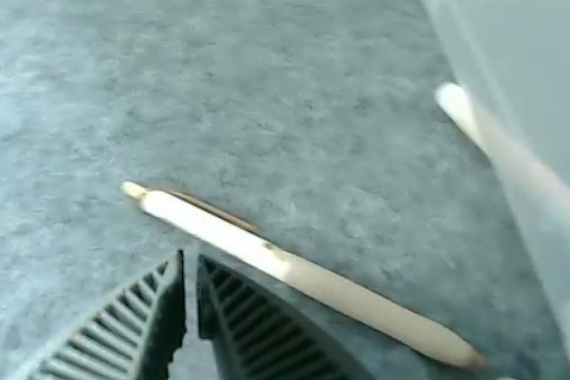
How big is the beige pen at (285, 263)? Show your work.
Actual size: about 13.6 cm
Opposite edges: (125, 181), (482, 365)
Size in pixels = sqrt((482 - 125)^2 + (365 - 181)^2) = 402 px
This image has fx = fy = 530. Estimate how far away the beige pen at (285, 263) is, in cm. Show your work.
Depth = focal length * actual size / size in pixels = 530 * 13.6 / 402 = 17.9 cm
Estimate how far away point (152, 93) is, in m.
0.227
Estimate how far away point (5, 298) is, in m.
0.198
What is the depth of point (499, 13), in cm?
21.1
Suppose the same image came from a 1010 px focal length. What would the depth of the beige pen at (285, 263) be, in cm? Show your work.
Depth = focal length * actual size / size in pixels = 1010 * 13.6 / 402 = 34.2 cm
